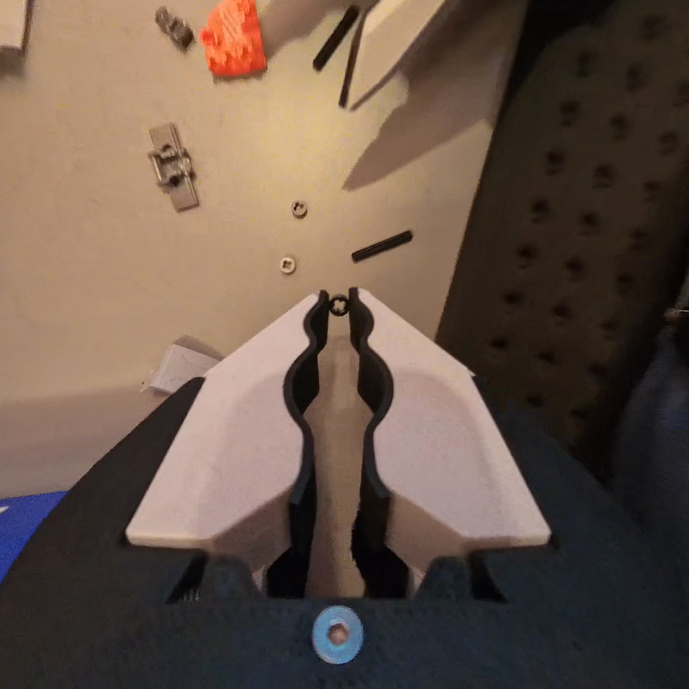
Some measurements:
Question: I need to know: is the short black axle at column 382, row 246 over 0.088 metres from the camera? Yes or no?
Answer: yes

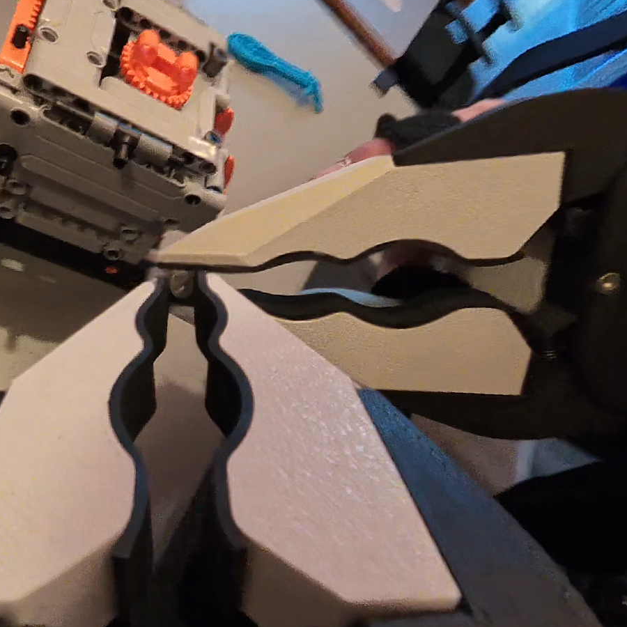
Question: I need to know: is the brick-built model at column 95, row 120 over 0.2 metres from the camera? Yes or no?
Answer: no

